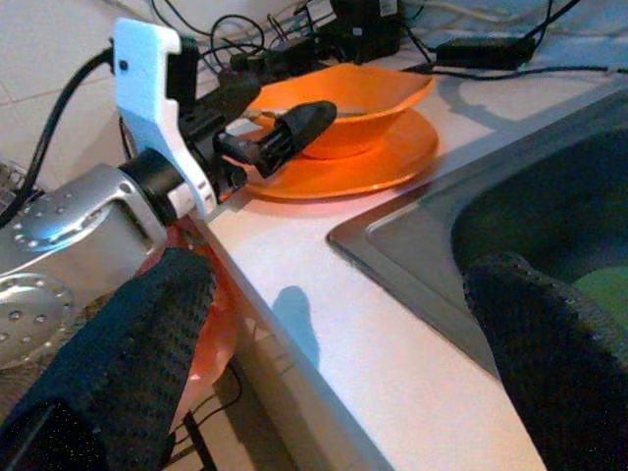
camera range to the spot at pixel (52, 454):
51mm
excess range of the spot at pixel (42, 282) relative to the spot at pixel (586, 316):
121mm
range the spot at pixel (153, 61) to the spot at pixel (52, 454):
193mm
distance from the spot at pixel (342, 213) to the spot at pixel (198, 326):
237mm
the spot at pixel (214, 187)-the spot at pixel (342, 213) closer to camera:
the spot at pixel (214, 187)
